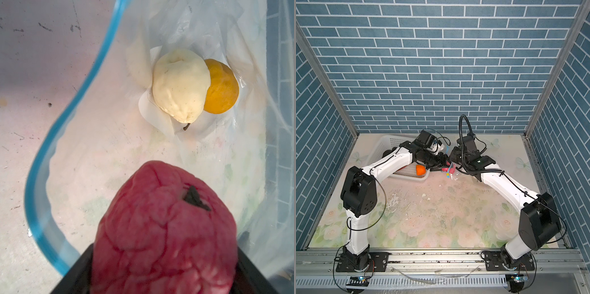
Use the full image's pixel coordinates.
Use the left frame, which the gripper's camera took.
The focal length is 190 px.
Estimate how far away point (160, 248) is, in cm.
6.3
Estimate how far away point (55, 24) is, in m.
0.17
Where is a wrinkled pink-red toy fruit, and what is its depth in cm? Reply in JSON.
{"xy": [165, 219], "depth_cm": 6.9}
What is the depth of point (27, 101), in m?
0.16
